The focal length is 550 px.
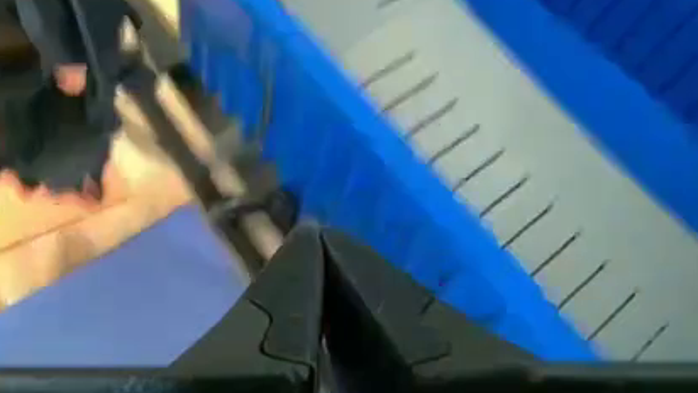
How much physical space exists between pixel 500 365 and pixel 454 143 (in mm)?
443

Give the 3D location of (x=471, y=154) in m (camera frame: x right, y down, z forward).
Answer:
(0.103, -0.036, 0.491)

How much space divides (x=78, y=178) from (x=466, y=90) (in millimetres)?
348

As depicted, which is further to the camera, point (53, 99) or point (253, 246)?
point (253, 246)

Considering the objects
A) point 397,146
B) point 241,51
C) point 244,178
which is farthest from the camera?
point 244,178

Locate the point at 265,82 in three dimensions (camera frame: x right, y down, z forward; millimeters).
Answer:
(-62, -84, 398)

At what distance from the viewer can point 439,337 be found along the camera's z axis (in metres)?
0.067

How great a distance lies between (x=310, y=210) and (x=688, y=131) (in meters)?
0.360

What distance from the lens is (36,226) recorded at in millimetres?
462

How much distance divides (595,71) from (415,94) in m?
0.191

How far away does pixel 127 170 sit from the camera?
19.79 inches

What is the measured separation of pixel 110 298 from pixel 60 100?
20.3cm

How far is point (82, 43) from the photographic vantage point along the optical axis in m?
0.273

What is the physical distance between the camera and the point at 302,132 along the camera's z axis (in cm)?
39.1

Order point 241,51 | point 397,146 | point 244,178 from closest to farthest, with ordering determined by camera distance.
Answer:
point 397,146
point 241,51
point 244,178

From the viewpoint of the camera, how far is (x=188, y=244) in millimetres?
481

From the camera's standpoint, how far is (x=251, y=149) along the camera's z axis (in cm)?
52.4

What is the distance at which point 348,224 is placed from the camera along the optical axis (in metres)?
0.409

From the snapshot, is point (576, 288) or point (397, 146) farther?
point (576, 288)

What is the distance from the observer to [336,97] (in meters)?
0.301

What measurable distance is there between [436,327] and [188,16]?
47.7 centimetres

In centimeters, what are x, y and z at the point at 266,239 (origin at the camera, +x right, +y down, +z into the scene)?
(-7.4, 3.8, 48.7)
